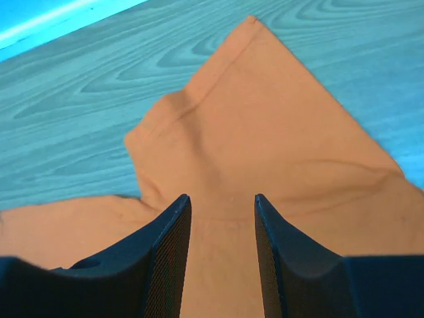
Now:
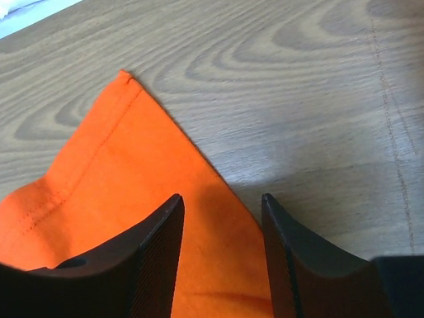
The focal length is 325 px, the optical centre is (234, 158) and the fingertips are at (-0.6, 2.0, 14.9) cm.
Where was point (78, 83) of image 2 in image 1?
[212, 25]
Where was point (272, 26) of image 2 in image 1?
out of view
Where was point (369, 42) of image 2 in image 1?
out of view
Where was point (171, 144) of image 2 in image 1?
[283, 63]
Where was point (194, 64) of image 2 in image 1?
[302, 10]
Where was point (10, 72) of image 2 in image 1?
[157, 21]
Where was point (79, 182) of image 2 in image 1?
[210, 92]
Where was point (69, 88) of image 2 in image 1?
[205, 29]
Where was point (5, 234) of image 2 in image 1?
[155, 126]
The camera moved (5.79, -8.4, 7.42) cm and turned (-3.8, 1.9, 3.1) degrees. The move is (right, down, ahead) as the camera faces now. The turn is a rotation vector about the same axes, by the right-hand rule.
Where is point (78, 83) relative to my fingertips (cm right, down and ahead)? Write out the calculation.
Same point in image 1: (212, 25)
Lens distortion: small
Corrected for the turn = (212, 25) rotated by (3.8, -1.9, -3.1) degrees = (192, 0)
Parallax in x = 192 - 78 = 114 px
Pixels from centre = 192 - 234 = -42 px
Depth = (focal length * move right - pixels from centre * move ahead) / parallax = (325 * 5.79 - (-42) * 7.42) / 114 = (1881.75 - (-311.64)) / 114 = 2193.39 / 114 = 19.2 cm
Right of the camera = (x - centre x) * depth / focal length = (78 - 234) * 19.2 / 325 = -9.2 cm
Down from the camera = (y - centre y) * depth / focal length = (83 - 158) * 19.2 / 325 = -4.4 cm
Offset = (right, down, depth) - fingertips = (-9.2, -4.4, 19.2) - (-0.6, 2.0, 14.9) = (-8.6, -6.4, 4.3) cm
Would the fingertips close on that exact spot? no
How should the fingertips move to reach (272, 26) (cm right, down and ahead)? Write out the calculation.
Same point in image 1: out of view, so can't triangulate
Estimated depth ≈ 15.1 cm
Right of the camera = (x - centre x) * depth / focal length = (272 - 234) * 15.1 / 325 = 1.8 cm
Down from the camera = (y - centre y) * depth / focal length = (26 - 158) * 15.1 / 325 = -6.1 cm
Offset = (right, down, depth) - fingertips = (1.8, -6.1, 15.1) - (-0.6, 2.0, 14.9) = (2.4, -8.1, 0.2) cm
Would the fingertips close on that exact spot? no
